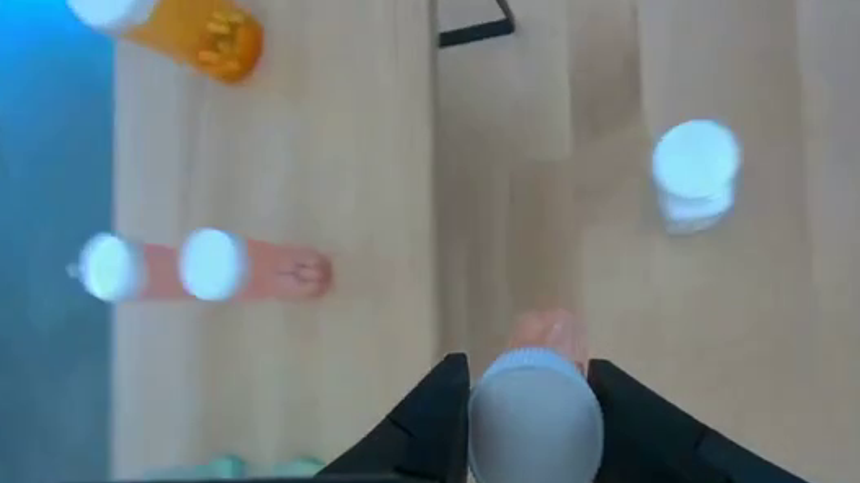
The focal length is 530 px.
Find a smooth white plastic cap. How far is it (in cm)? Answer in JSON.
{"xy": [111, 265], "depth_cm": 21.1}
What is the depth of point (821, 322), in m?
0.311
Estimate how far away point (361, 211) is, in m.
0.245
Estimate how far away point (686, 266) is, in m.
0.336
